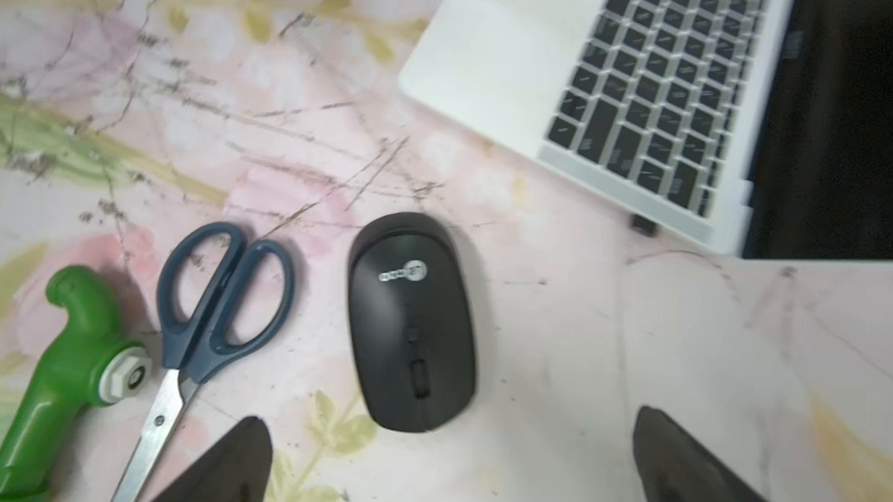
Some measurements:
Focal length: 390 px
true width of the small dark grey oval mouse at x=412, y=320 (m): 0.057
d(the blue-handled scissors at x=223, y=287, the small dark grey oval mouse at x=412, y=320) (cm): 9.9
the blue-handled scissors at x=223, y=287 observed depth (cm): 19.9
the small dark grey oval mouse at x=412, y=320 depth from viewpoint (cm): 18.3
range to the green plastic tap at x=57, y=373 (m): 0.170
